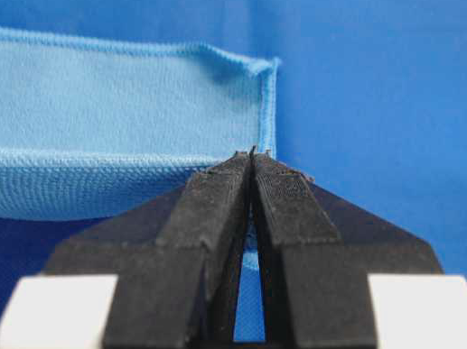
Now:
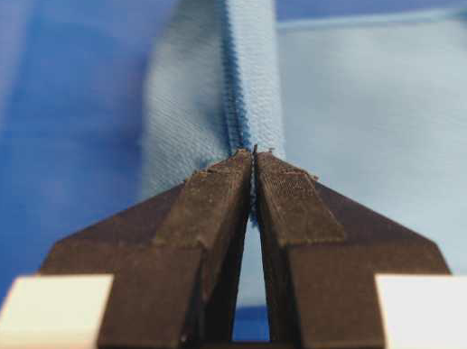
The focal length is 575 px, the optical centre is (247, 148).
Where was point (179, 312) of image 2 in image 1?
on the gripper
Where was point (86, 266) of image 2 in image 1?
on the gripper
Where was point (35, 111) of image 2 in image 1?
out of view
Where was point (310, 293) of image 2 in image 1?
on the gripper
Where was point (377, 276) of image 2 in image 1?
on the gripper
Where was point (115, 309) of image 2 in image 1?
on the gripper
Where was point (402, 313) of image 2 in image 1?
on the gripper
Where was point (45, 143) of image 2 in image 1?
out of view
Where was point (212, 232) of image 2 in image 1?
on the gripper
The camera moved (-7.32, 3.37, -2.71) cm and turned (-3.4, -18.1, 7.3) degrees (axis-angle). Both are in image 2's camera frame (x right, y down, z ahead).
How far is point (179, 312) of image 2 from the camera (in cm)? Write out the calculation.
In image 1: it moves with the camera, so can't triangulate
Depth by eye ~ 7.6 cm
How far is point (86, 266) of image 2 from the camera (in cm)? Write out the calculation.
In image 1: it moves with the camera, so can't triangulate
Depth by eye ~ 8.6 cm
